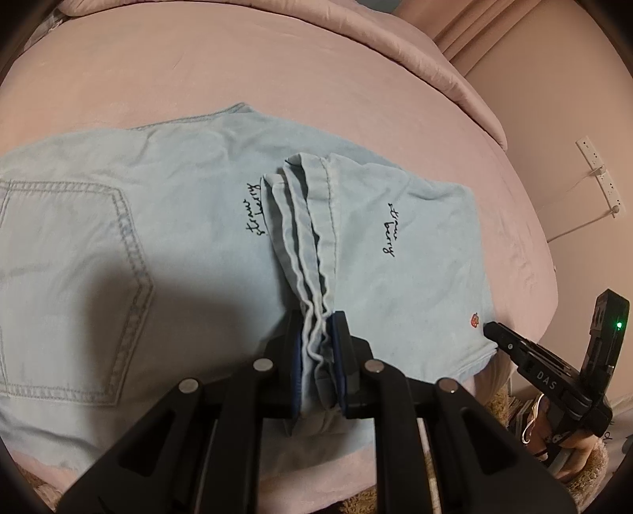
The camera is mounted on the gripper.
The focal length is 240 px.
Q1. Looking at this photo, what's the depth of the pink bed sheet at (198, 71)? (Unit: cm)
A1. 15.3cm

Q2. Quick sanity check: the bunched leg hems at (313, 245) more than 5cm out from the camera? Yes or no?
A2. Yes

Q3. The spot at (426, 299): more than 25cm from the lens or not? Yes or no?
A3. No

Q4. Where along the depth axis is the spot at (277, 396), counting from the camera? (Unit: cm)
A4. 6.6cm

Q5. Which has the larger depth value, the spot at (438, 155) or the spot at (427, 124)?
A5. The spot at (427, 124)

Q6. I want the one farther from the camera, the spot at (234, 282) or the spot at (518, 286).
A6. The spot at (518, 286)

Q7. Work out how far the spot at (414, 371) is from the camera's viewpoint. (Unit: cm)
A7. 12.8cm

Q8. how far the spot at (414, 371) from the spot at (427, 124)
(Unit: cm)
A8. 36.1cm

